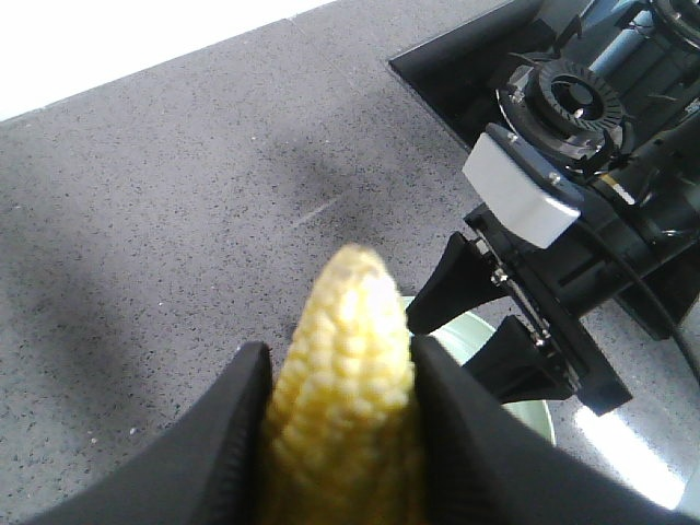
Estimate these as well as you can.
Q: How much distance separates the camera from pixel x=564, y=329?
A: Approx. 27 centimetres.
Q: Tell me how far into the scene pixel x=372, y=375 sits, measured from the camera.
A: Approx. 9 centimetres.
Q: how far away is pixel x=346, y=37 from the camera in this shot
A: Approx. 62 centimetres.
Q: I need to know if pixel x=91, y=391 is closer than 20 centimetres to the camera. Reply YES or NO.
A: NO.
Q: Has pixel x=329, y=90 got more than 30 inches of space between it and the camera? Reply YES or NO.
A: NO.
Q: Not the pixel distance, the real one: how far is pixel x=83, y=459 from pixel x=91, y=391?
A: Approx. 4 centimetres.
